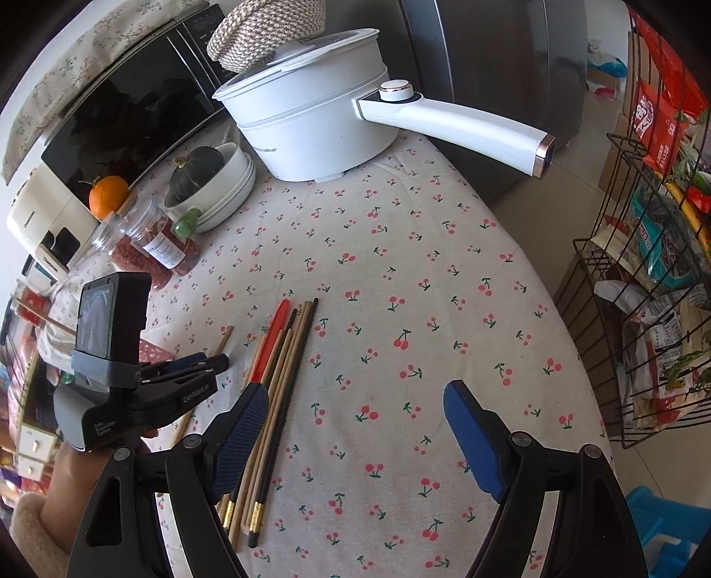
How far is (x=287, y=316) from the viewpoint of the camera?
0.263 metres

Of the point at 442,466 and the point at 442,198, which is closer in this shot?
the point at 442,466

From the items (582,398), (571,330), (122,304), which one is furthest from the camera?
(571,330)

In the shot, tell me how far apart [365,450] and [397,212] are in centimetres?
23.6

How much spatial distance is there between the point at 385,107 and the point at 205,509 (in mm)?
313

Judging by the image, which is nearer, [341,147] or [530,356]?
[530,356]

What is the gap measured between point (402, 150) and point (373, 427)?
34.5 cm

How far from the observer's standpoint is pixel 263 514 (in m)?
0.179

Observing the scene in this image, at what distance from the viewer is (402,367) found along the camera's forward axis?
210mm

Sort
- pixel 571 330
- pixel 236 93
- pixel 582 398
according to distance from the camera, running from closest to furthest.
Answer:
1. pixel 582 398
2. pixel 236 93
3. pixel 571 330

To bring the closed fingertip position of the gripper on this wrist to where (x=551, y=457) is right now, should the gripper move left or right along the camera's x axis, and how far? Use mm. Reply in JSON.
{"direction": "right", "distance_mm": 62}

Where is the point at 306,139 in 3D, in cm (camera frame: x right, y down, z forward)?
(-5.9, -20.3, 27.1)

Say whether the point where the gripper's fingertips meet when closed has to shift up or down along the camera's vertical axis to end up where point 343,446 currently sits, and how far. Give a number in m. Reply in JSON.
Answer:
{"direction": "down", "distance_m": 0.066}

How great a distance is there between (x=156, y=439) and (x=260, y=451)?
170mm

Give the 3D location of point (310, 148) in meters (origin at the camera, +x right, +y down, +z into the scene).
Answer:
(-0.056, -0.198, 0.284)

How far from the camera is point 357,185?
321 mm

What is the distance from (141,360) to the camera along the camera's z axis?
23.1 centimetres

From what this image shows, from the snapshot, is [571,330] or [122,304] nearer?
[122,304]

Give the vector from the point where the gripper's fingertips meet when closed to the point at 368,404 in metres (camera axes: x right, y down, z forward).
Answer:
(0.007, 0.034, 0.075)

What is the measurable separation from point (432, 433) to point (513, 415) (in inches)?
2.42

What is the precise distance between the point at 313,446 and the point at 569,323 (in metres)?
0.434

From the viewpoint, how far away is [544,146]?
0.141 m

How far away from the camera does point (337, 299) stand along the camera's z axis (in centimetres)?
25.6

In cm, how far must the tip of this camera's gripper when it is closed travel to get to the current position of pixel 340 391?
9.1

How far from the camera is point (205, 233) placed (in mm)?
377

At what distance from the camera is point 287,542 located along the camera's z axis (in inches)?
6.41

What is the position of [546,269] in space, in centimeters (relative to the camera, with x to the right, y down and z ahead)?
(42.6, -9.8, 50.6)
